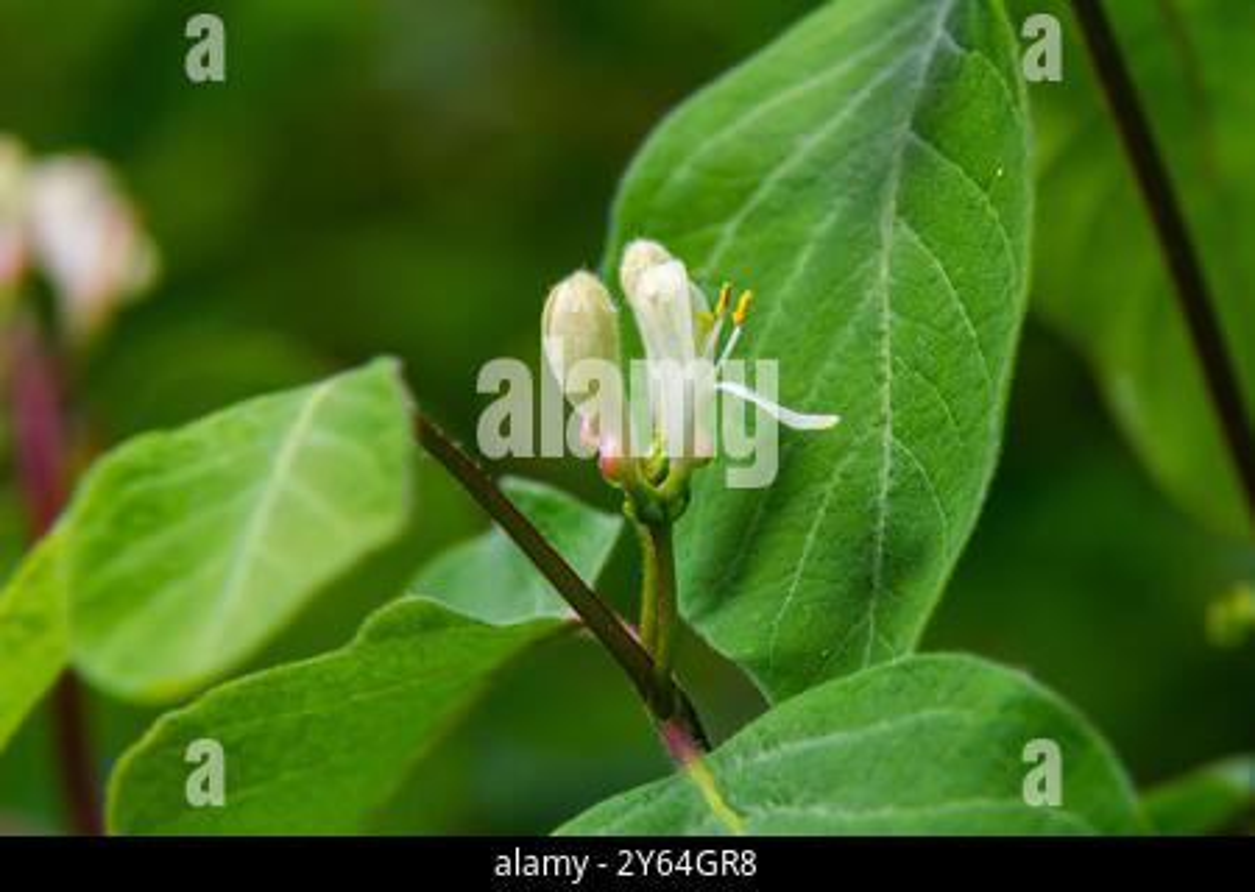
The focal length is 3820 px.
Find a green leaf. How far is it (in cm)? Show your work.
Position in the image: (896, 762)
Edges: (561, 829), (1103, 745)
Apparent size = √((1103 − 561)² + (829 − 745)²) = 548 px
Actual size ≈ 2.7 cm
Depth = focal length × actual size / apparent size = 3820 × 2.7 / 548 = 18.8 cm
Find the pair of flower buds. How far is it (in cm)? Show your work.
Position in the image: (667, 355)
Edges: (553, 291), (824, 427)
Apparent size = √((824 − 553)² + (427 − 291)²) = 303 px
Actual size ≈ 1.6 cm
Depth = focal length × actual size / apparent size = 3820 × 1.6 / 303 = 20.2 cm
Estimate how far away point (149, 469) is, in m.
0.200
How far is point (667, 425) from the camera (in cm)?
20.6
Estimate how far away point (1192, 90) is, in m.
0.258
